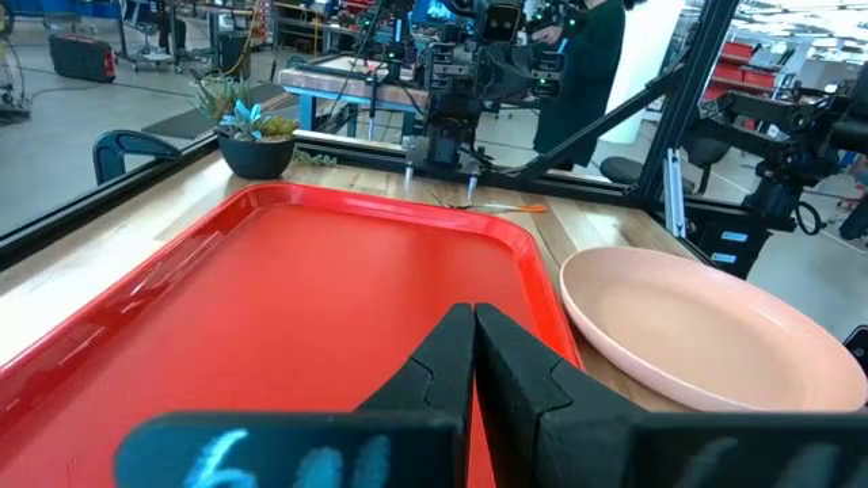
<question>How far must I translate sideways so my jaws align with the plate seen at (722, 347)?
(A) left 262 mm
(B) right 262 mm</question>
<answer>B</answer>
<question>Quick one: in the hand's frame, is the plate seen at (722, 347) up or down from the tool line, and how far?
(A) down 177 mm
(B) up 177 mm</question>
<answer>A</answer>
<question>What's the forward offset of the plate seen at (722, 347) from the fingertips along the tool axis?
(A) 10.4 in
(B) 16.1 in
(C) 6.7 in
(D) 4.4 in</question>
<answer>A</answer>
